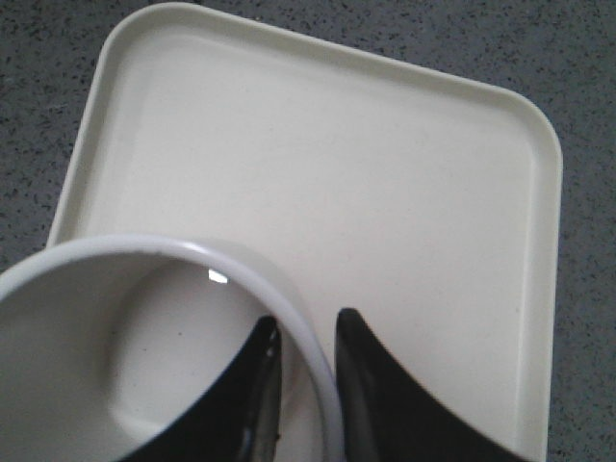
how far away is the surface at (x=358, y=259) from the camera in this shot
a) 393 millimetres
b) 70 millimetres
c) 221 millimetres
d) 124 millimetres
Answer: c
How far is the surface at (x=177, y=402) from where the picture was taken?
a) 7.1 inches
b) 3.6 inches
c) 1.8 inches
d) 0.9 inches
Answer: a
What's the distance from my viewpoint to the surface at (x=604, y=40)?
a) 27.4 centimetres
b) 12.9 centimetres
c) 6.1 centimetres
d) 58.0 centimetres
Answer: a
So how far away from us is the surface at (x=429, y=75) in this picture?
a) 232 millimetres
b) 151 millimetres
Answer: a
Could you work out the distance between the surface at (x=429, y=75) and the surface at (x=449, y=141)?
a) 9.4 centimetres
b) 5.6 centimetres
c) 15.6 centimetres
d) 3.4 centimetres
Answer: d
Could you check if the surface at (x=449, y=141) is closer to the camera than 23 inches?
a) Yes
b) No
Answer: a
